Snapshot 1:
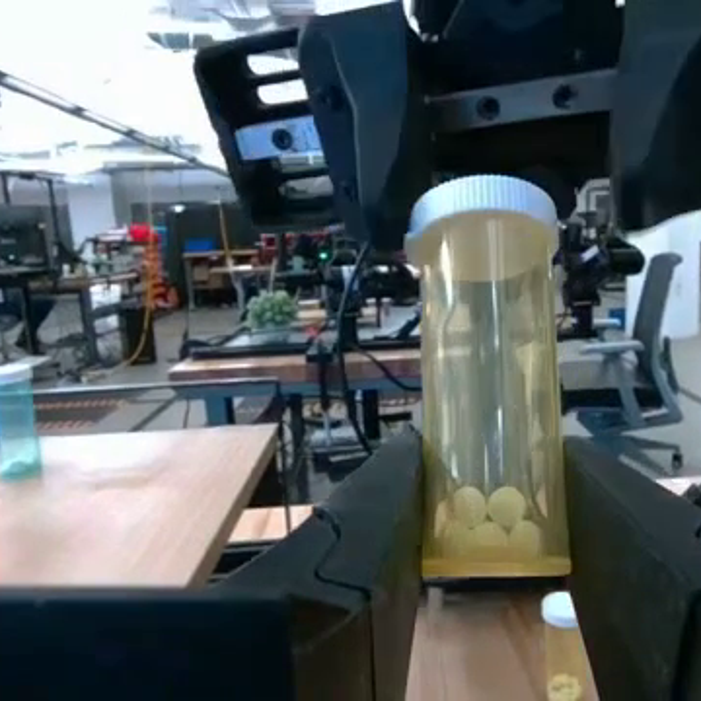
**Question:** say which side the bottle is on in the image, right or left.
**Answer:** right

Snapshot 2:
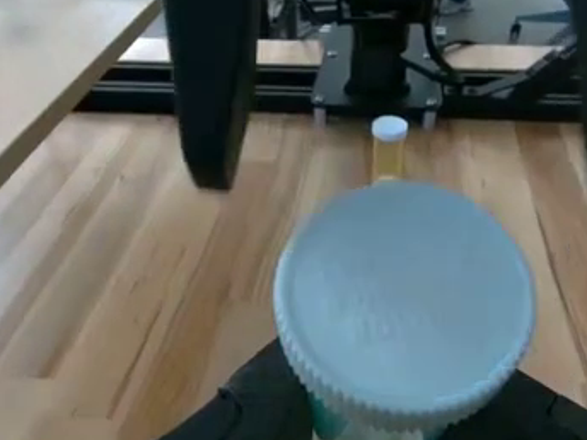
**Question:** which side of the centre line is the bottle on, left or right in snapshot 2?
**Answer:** right

